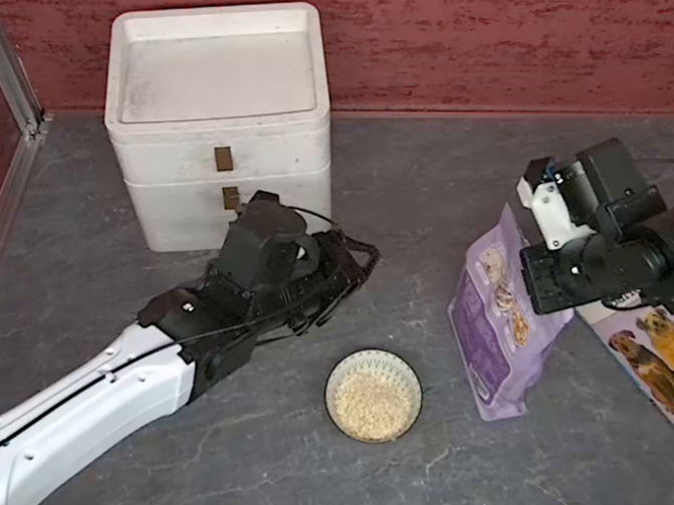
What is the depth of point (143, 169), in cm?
92.0
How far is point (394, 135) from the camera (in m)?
1.216
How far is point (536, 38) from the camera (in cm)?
114.6
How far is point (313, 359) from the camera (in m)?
0.955
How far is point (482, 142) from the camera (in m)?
1.206
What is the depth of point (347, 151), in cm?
118.7
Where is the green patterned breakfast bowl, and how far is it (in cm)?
(372, 395), 86.6 cm
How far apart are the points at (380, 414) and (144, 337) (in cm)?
38.1
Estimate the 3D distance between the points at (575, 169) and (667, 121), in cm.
71.1
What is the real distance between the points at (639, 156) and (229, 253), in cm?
81.6
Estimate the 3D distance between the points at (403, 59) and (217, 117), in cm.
40.1
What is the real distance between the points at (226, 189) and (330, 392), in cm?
29.2
